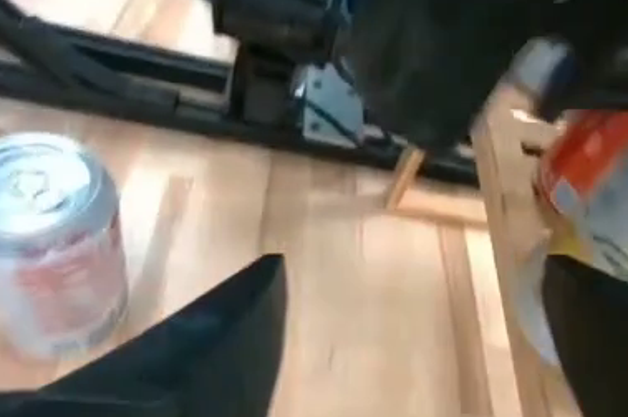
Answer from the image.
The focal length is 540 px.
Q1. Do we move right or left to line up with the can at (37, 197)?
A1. Left

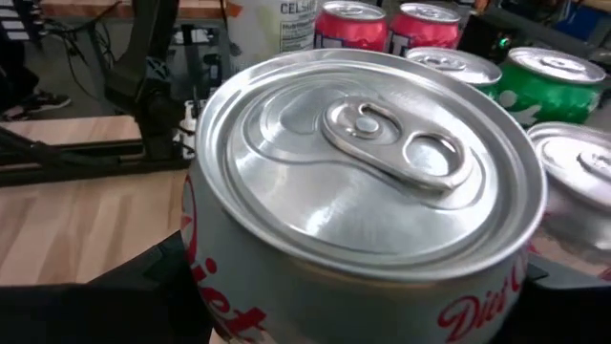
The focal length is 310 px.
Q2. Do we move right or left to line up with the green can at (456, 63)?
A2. Right

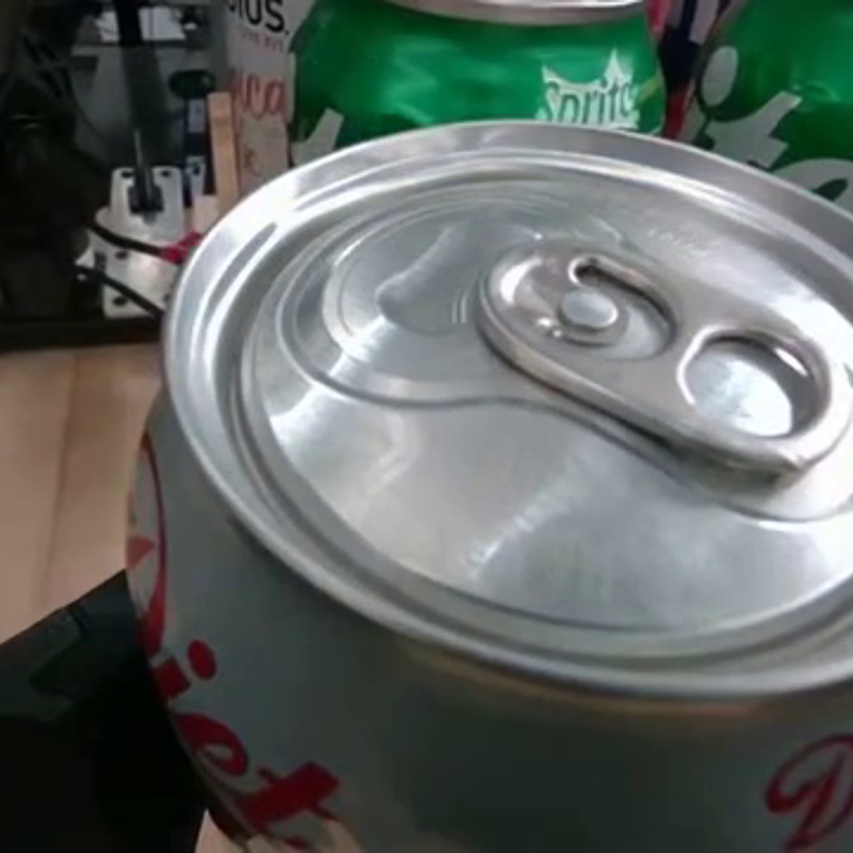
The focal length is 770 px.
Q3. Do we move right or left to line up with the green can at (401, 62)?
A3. Left

